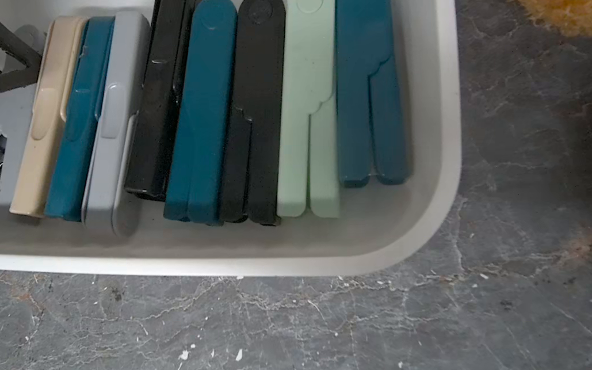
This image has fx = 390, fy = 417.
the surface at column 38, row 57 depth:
25.8 centimetres
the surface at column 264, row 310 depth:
24.5 centimetres
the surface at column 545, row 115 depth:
24.7 centimetres
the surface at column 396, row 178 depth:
21.9 centimetres
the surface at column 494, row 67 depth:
25.5 centimetres
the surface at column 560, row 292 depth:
23.1 centimetres
